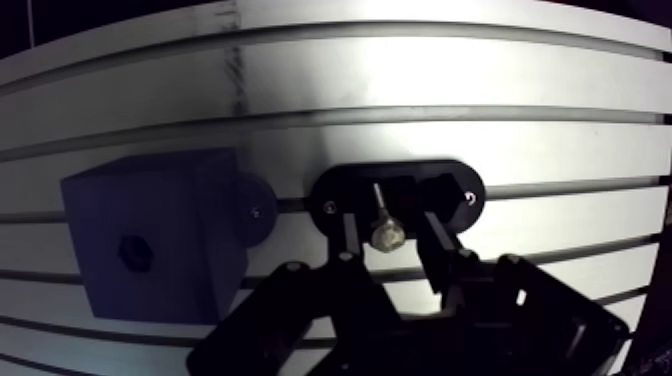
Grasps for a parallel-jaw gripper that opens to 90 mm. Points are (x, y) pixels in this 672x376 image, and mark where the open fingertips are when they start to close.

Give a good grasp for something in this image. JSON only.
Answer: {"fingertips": [[199, 142], [234, 304]]}

